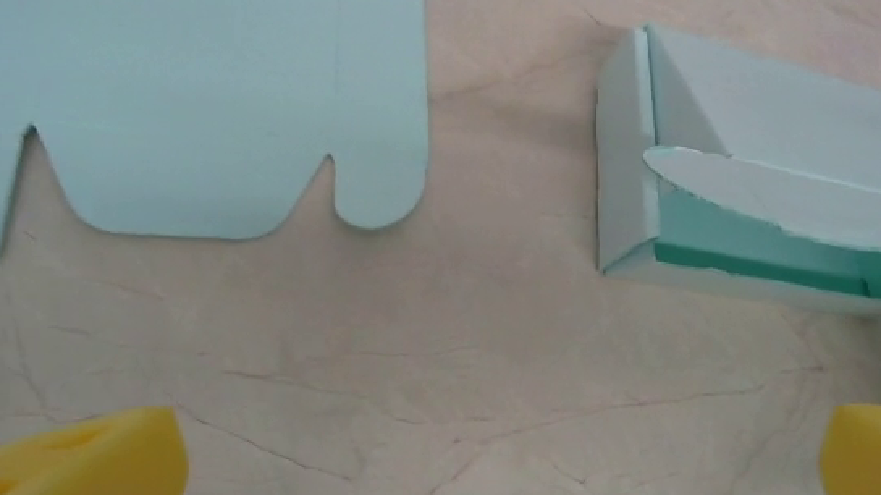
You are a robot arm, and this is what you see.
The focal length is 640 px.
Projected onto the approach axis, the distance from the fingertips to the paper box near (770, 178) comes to 12 centimetres.
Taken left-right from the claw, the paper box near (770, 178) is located 9 centimetres right.
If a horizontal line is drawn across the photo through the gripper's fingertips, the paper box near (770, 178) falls above it.
